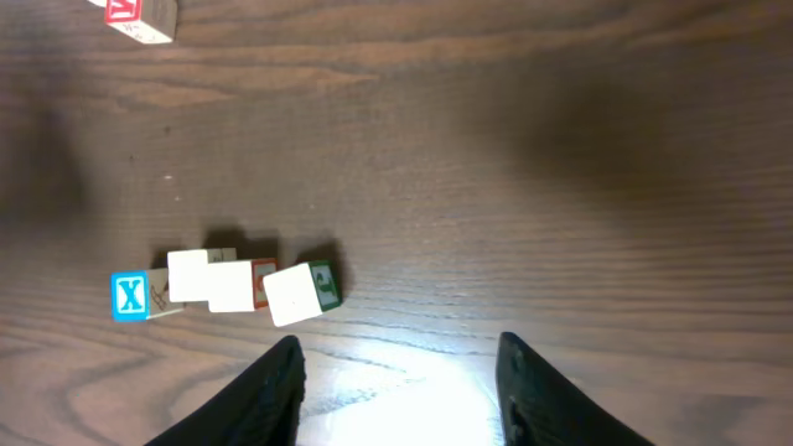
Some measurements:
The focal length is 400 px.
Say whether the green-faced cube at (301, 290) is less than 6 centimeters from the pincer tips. no
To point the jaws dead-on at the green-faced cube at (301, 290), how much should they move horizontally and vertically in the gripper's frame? left by 5.2 centimeters, then down by 5.8 centimeters
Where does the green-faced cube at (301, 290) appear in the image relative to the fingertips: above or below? above
